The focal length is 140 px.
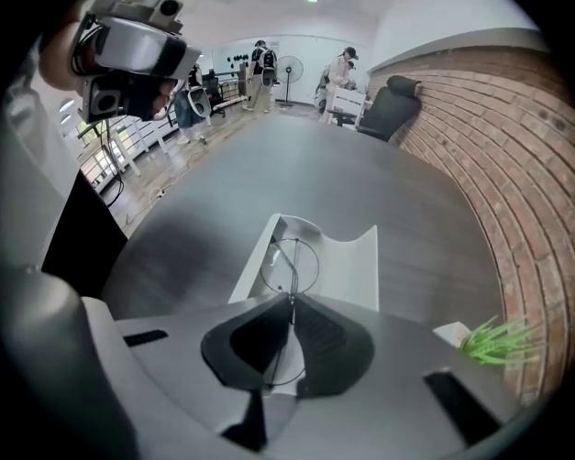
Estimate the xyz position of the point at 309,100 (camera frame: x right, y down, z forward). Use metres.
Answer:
(0.613, -3.753, 3.066)

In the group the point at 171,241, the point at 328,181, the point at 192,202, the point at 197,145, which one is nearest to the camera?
the point at 171,241

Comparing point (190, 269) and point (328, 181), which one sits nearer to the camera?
point (190, 269)

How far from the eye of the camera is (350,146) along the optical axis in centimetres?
30.7

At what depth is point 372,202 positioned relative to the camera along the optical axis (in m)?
0.20

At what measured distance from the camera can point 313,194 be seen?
0.20 meters

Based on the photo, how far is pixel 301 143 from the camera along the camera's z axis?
285 millimetres

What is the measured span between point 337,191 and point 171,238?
0.24 metres

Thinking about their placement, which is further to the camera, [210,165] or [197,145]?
[197,145]

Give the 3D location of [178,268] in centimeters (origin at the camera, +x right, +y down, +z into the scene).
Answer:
(-11.8, 4.2, 12.6)

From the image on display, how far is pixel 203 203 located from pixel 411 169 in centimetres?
49.9

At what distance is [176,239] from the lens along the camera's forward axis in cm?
14.3

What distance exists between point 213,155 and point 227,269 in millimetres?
239

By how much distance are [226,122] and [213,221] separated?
10.880 ft

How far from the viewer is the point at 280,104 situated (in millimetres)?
3246

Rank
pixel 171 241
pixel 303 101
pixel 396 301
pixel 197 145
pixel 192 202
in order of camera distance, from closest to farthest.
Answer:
pixel 396 301, pixel 171 241, pixel 192 202, pixel 197 145, pixel 303 101

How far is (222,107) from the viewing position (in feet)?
9.80

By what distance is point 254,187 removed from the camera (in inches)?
7.73

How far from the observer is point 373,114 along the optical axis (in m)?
0.89

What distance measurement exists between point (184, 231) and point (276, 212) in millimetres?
119

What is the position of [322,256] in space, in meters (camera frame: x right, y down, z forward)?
(0.038, 0.029, 0.146)

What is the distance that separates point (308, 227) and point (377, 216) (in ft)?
0.37

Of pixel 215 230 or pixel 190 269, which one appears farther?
pixel 215 230
